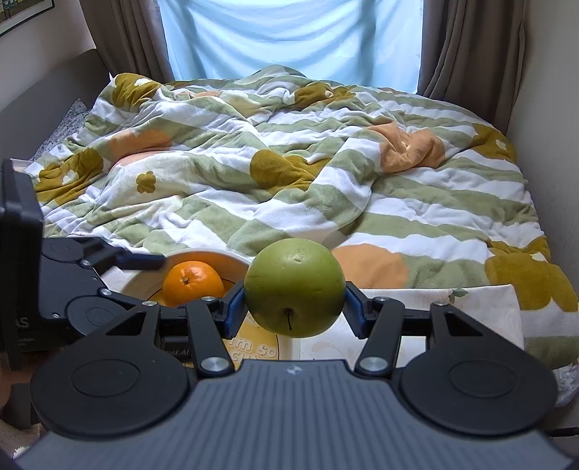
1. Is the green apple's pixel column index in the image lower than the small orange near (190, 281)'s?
no
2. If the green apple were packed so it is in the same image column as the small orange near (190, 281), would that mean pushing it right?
no
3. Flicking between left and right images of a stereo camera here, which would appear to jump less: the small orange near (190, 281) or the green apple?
the small orange
